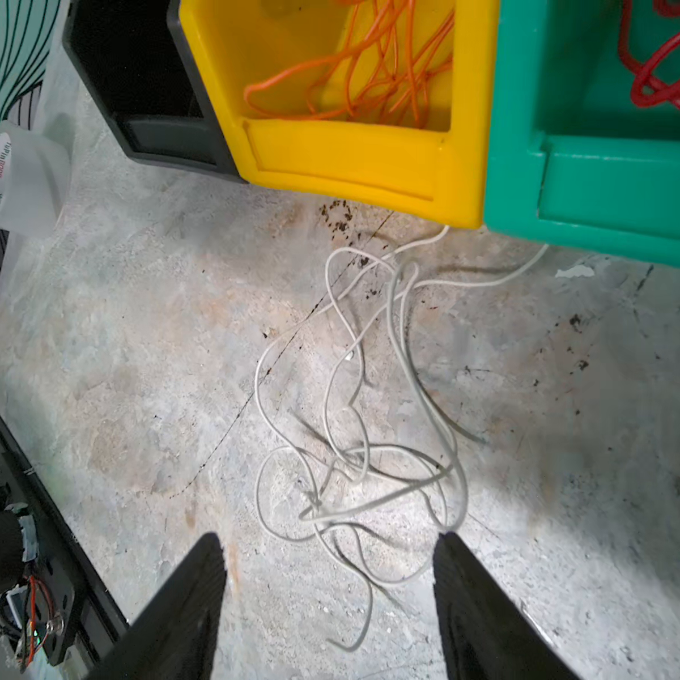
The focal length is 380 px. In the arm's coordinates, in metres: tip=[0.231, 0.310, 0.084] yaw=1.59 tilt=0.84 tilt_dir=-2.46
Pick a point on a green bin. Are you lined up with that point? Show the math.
Green bin: at (610, 175)
Spot straight below the gripper: (428, 492)
Offset right in the picture: about 0.067 m
Offset up in the picture: about 0.086 m
Picture right, in the arm's axes = (cos(yaw), sin(yaw)) = (cos(1.59), sin(1.59)) = (-0.019, 1.000)
Picture up, in the arm's axes = (-sin(yaw), cos(yaw)) = (-1.000, -0.019)
Move = offset right * picture right + offset up * picture up = 0.067 * (-0.019, 1.000) + 0.086 * (-1.000, -0.019) = (-0.087, 0.065) m
New position = tip + move = (0.231, 0.310) + (-0.087, 0.065) = (0.144, 0.375) m
Distance to move = sqrt((-0.087)^2 + 0.065^2) = 0.109 m
Lined up (within 0.02 m)? 0.109 >= 0.02, so no
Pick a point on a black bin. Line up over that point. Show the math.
Black bin: at (126, 46)
Spot straight below the gripper: (428, 492)
Offset right in the picture: about -0.151 m
Offset up in the picture: about 0.231 m
Picture right, in the arm's axes = (cos(yaw), sin(yaw)) = (cos(1.59), sin(1.59)) = (-0.019, 1.000)
Picture up, in the arm's axes = (-sin(yaw), cos(yaw)) = (-1.000, -0.019)
Move = offset right * picture right + offset up * picture up = -0.151 * (-0.019, 1.000) + 0.231 * (-1.000, -0.019) = (-0.228, -0.155) m
New position = tip + move = (0.231, 0.310) + (-0.228, -0.155) = (0.003, 0.155) m
Distance to move = sqrt((-0.228)^2 + (-0.155)^2) = 0.276 m
Lined up to begin with (within 0.02 m)? 0.276 >= 0.02, so no
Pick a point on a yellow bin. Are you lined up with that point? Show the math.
Yellow bin: at (413, 171)
Spot straight below the gripper: (428, 492)
Offset right in the picture: about 0.016 m (measured parallel to the ground, though from here the point appears left of the landing spot)
Offset up in the picture: about 0.106 m
Picture right, in the arm's axes = (cos(yaw), sin(yaw)) = (cos(1.59), sin(1.59)) = (-0.019, 1.000)
Picture up, in the arm's axes = (-sin(yaw), cos(yaw)) = (-1.000, -0.019)
Move = offset right * picture right + offset up * picture up = 0.016 * (-0.019, 1.000) + 0.106 * (-1.000, -0.019) = (-0.106, 0.014) m
New position = tip + move = (0.231, 0.310) + (-0.106, 0.014) = (0.125, 0.324) m
Distance to move = sqrt((-0.106)^2 + 0.014^2) = 0.107 m
Lined up (within 0.02 m)? 0.107 >= 0.02, so no
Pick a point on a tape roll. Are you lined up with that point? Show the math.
Tape roll: at (28, 166)
Spot straight below the gripper: (428, 492)
Offset right in the picture: about -0.354 m
Offset up in the picture: about 0.239 m
Picture right, in the arm's axes = (cos(yaw), sin(yaw)) = (cos(1.59), sin(1.59)) = (-0.019, 1.000)
Picture up, in the arm's axes = (-sin(yaw), cos(yaw)) = (-1.000, -0.019)
Move = offset right * picture right + offset up * picture up = -0.354 * (-0.019, 1.000) + 0.239 * (-1.000, -0.019) = (-0.232, -0.359) m
New position = tip + move = (0.231, 0.310) + (-0.232, -0.359) = (-0.001, -0.049) m
Distance to move = sqrt((-0.232)^2 + (-0.359)^2) = 0.427 m
Lined up (within 0.02 m)? 0.427 >= 0.02, so no
